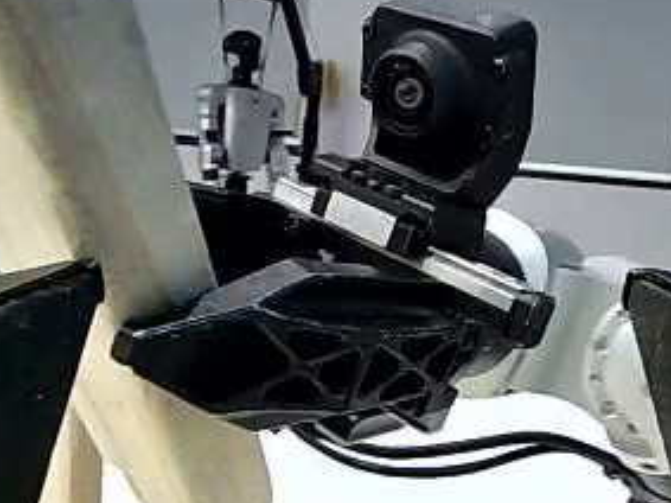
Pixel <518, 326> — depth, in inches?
about 6.4 in

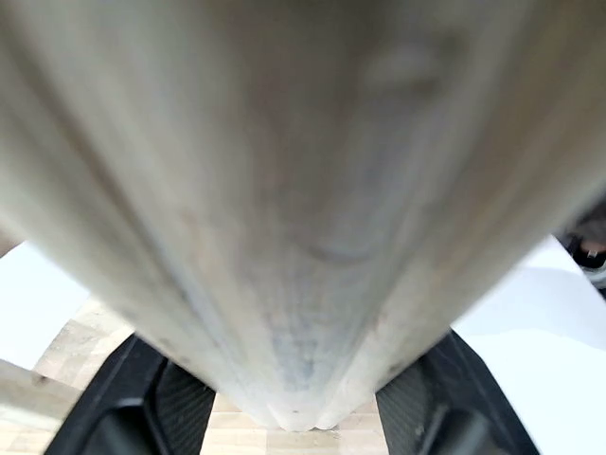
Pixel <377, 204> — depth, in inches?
about 1.6 in

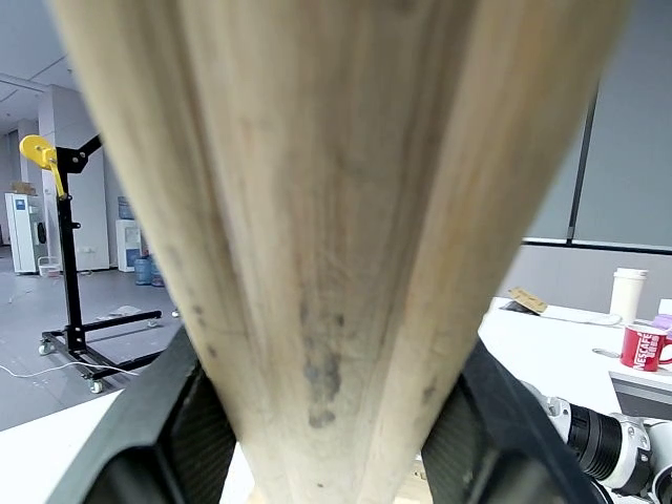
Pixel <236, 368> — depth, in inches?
about 2.3 in

